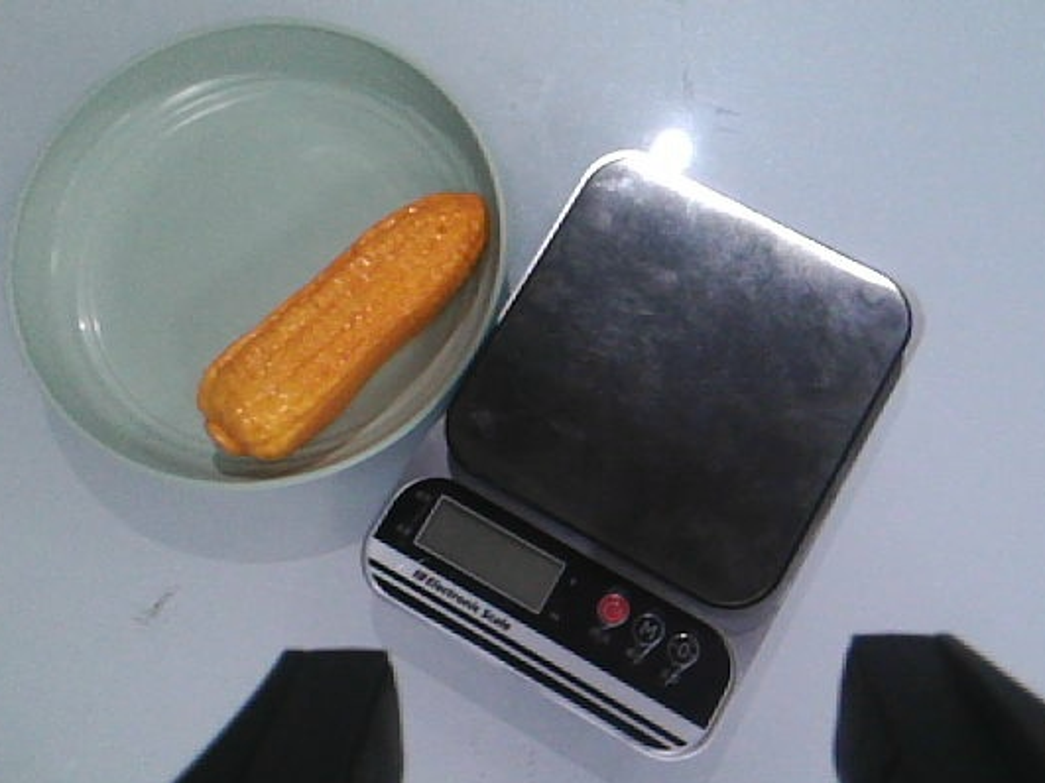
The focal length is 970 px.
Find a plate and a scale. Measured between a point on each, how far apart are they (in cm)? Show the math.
Plate: at (237, 156), depth ≈ 41.9 cm
Scale: at (616, 492), depth ≈ 35.0 cm
Difference across the image ≈ 21.5 cm
Depth difference = 41.9 - 35.0 = 6.9 cm
Distance = sqrt(difference across the image^2 + depth difference^2) = sqrt(21.5^2 + 6.9^2) = 22.6 cm
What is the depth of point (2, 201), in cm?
42.9
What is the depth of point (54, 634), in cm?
38.3
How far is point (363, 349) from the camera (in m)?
0.366
